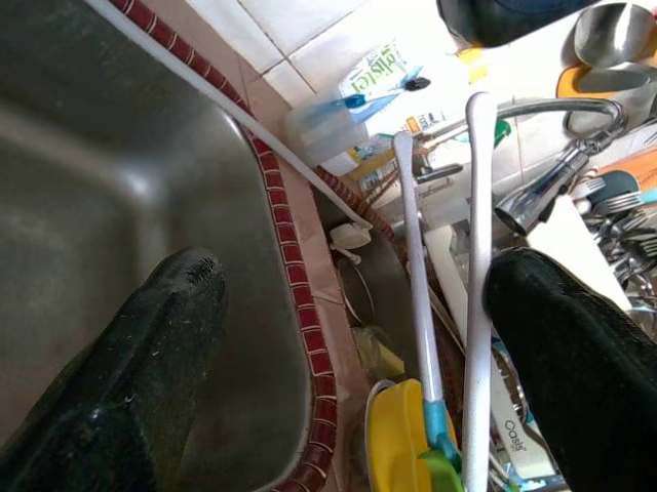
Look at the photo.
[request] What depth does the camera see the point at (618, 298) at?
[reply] I'd estimate 26.4 in.
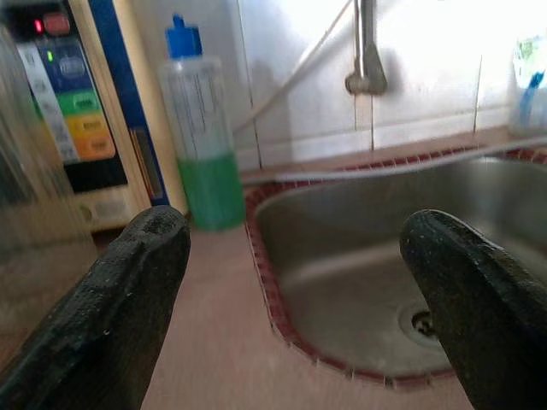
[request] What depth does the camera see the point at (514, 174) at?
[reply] I'd estimate 19.2 in.
